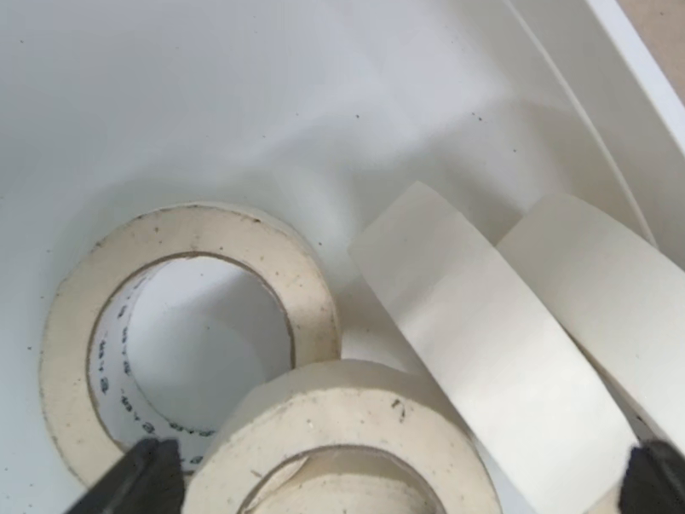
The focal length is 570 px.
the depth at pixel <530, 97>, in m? ~0.26 meters
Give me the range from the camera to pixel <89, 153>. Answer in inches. ~11 inches
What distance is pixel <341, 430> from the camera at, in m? ~0.20 meters
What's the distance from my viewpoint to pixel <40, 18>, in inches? ~10 inches
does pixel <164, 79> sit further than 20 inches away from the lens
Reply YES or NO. NO
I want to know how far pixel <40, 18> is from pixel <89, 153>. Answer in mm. ~63 millimeters
